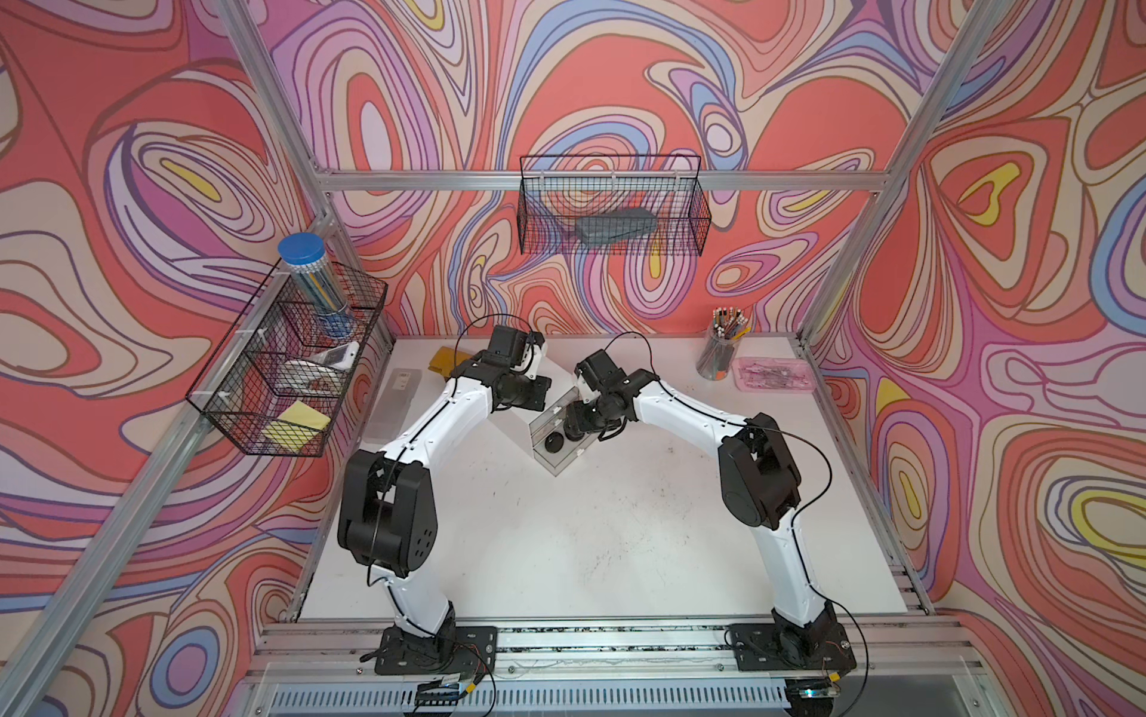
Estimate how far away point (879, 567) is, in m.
0.861
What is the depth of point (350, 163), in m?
0.892
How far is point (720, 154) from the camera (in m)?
0.903
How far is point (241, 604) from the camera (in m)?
0.724
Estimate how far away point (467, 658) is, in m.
0.735
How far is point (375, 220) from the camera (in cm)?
99.1
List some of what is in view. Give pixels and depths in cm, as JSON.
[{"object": "blue lid pencil jar", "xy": [305, 255], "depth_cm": 71.1}, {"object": "white item in left basket", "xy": [342, 357], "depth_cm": 74.2}, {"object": "pink transparent pencil case", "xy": [751, 374], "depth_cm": 113.3}, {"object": "yellow sticky notes", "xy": [298, 425], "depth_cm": 63.7}, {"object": "dark object in back basket", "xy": [629, 220], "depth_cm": 89.2}, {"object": "mesh pen holder cup", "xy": [717, 356], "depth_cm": 108.4}]
